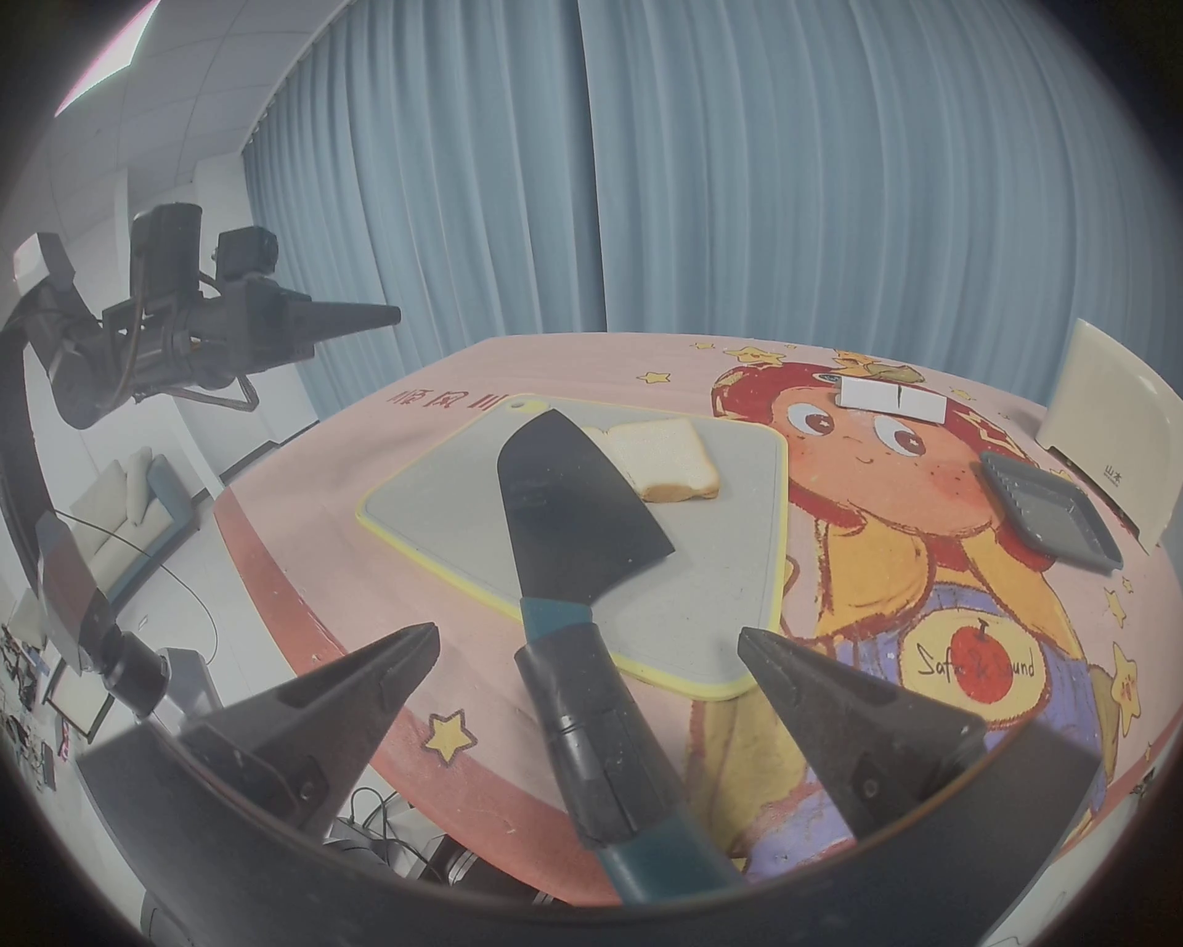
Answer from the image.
Is the blade near x=581, y=531's width bigger than 4.8 centimetres? True or false? True.
Which one is more in the foreground, the bread near x=663, y=459 or the blade near x=581, y=531? The blade.
Tell me how far it is between the bread near x=663, y=459 and the blade near x=581, y=531. Give it in cm. A rough figure will do. Say it as you would aloud. Seven centimetres.
